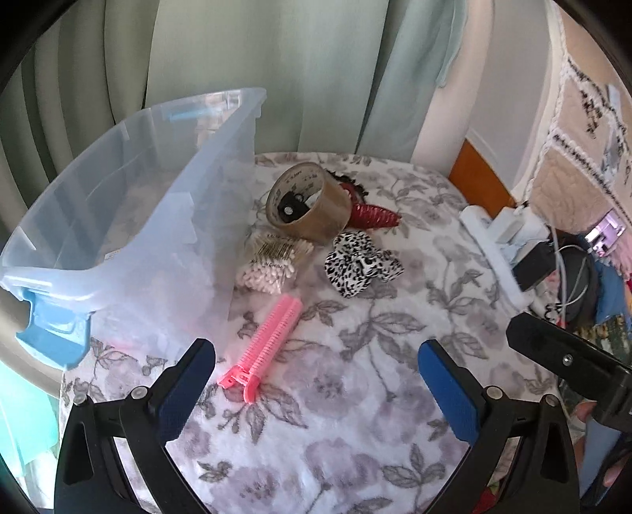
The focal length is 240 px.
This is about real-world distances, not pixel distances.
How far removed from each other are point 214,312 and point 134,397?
147 mm

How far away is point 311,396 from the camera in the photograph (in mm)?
201

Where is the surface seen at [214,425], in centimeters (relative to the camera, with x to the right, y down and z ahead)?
(-9.1, 14.1, 17.7)

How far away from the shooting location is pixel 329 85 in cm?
31.0

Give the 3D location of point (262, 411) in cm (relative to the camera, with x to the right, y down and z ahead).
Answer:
(-4.6, 12.6, 19.0)

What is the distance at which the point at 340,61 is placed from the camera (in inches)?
10.56

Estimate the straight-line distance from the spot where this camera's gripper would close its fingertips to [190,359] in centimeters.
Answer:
6.8

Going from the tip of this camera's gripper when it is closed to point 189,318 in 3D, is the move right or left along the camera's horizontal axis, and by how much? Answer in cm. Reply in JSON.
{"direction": "left", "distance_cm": 8.9}

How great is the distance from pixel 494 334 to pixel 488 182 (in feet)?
0.878

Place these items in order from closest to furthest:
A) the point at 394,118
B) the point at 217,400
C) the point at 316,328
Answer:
the point at 217,400, the point at 316,328, the point at 394,118

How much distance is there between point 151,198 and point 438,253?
0.479m

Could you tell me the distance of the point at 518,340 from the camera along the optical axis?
0.087 m

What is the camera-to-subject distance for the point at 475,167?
1.176 ft

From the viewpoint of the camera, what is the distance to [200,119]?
0.269 m

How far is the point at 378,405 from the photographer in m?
0.197

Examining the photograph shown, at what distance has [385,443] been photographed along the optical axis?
0.569 feet

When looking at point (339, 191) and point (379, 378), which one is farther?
point (339, 191)

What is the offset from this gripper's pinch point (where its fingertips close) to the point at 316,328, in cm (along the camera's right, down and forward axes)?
(0.3, 2.4, 11.2)

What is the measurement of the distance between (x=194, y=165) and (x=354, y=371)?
0.697 ft

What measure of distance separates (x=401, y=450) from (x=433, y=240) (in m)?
0.282

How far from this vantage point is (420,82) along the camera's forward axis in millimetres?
302

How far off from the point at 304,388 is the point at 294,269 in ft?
0.398

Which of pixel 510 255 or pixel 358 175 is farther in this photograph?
pixel 358 175

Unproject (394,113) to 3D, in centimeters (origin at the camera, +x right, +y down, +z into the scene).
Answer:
(14.9, -29.0, 36.3)

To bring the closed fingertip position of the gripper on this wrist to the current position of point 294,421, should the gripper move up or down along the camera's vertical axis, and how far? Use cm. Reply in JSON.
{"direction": "down", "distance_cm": 9.8}

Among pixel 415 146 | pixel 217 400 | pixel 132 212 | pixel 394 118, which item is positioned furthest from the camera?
pixel 415 146

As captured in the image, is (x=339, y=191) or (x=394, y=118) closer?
(x=339, y=191)
